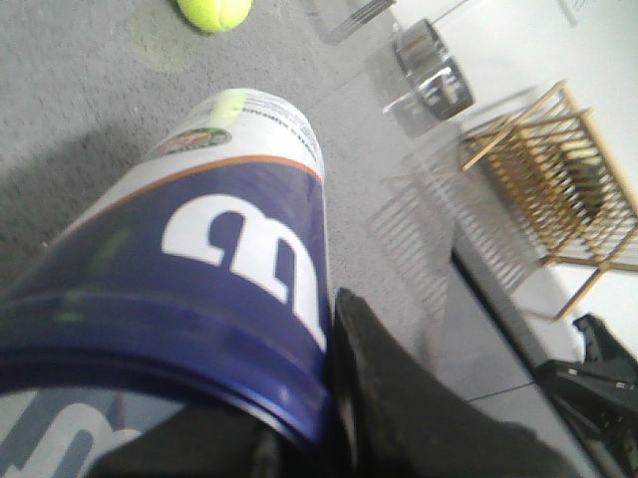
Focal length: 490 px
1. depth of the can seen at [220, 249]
It's 9.5 cm away.
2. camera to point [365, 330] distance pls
Somewhere near 9.9 cm.
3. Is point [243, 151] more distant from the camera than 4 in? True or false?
true
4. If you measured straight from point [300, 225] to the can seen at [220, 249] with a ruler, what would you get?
About 2.9 cm, straight-line.
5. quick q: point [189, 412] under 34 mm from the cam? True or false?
false
